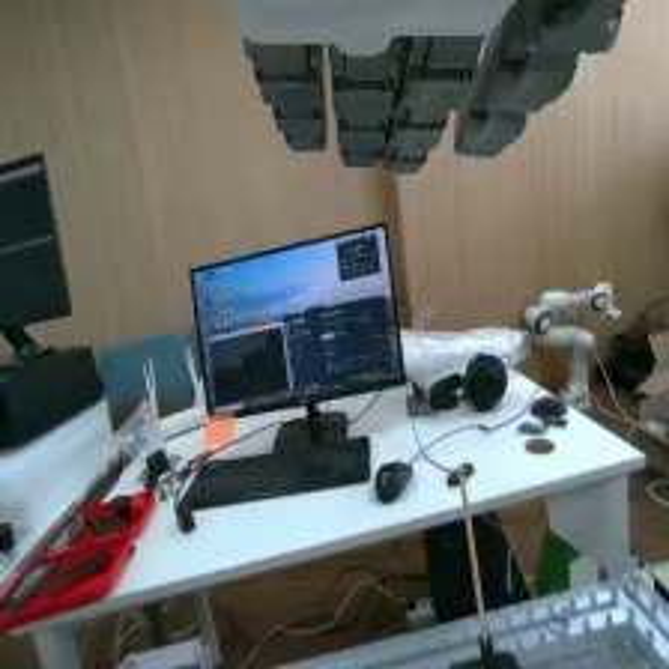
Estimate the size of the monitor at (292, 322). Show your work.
Physical span ≈ 52.7 cm
Opposite edges: (198, 336), (396, 307)
Span in the image = sqrt((396 - 198)^2 + (336 - 307)^2) = 200 px
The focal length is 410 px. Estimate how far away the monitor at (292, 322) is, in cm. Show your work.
Distance from the camera = focal length * physical span / span in the image = 410 * 52.7 / 200 = 108.0 cm
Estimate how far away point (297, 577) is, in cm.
179.1
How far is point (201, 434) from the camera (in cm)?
128.2
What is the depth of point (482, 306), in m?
2.568
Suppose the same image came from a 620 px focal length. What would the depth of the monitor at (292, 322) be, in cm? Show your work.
Distance from the camera = focal length * physical span / span in the image = 620 * 52.7 / 200 = 163.4 cm
